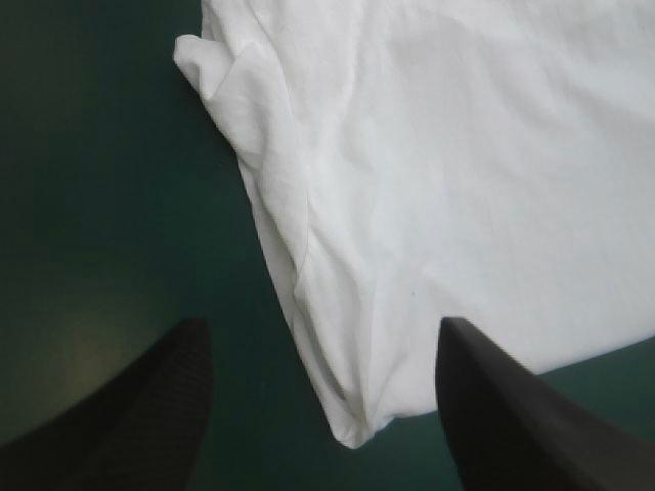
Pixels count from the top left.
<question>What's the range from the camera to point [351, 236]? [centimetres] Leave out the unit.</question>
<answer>29.2</answer>
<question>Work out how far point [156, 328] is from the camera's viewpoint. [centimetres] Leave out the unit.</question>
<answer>30.1</answer>
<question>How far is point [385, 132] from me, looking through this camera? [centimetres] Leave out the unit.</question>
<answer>31.6</answer>
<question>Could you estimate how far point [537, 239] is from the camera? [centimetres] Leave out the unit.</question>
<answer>31.3</answer>
